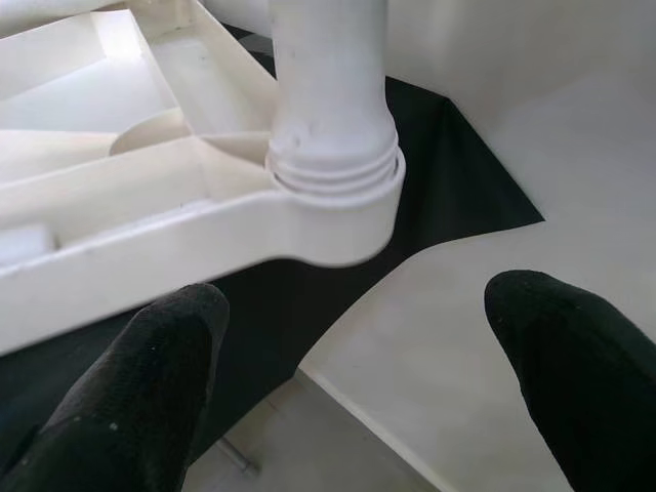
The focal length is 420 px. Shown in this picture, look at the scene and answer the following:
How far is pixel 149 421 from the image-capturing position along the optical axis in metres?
0.061

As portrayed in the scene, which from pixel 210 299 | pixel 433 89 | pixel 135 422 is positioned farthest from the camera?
pixel 433 89

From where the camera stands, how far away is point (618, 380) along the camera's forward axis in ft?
0.209

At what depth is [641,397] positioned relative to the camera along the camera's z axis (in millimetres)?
62

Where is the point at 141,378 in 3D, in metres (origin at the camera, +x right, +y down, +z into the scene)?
(-0.029, 0.021, 0.064)

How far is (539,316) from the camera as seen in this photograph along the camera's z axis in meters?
0.081

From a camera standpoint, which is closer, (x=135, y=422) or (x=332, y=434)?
(x=135, y=422)

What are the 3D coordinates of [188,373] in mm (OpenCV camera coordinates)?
(-25, 23, 74)

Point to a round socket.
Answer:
(337,210)

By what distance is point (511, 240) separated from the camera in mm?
352

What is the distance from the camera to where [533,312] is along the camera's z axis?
8.3cm

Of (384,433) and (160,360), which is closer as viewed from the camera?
(160,360)

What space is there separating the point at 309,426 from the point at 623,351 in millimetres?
926

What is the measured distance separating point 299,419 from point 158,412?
3.022ft

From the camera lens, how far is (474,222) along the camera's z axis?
344mm

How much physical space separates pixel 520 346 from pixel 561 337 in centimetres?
1.3

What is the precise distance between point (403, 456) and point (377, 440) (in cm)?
6.1

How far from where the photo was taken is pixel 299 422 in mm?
909
